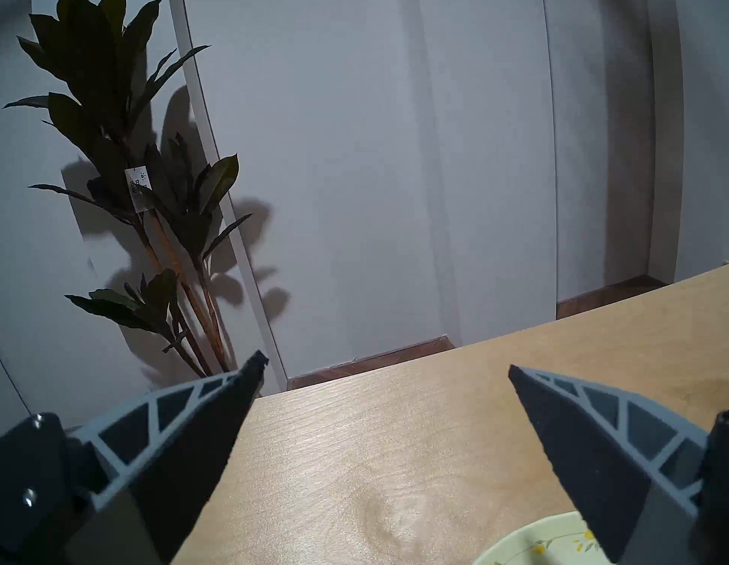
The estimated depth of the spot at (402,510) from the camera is 0.26m.
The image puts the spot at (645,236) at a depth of 1.83m.
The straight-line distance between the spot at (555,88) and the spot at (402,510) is 1.79m.
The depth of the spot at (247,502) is 0.29m.
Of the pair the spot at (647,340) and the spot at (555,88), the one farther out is the spot at (555,88).
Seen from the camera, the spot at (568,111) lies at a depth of 1.51m.
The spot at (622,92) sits 1.52m from the camera.
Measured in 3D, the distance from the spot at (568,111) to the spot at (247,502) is 1.87m.
